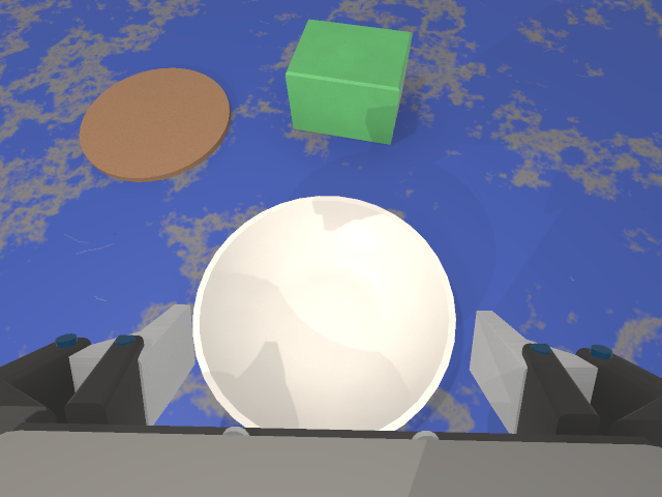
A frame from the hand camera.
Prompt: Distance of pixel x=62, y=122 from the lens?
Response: approximately 0.261m

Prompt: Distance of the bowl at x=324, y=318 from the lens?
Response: approximately 0.191m

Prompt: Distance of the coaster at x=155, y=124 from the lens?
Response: approximately 0.253m

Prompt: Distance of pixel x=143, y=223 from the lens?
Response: approximately 0.223m

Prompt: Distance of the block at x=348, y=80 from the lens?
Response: approximately 0.210m

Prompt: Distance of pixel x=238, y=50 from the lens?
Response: approximately 0.292m

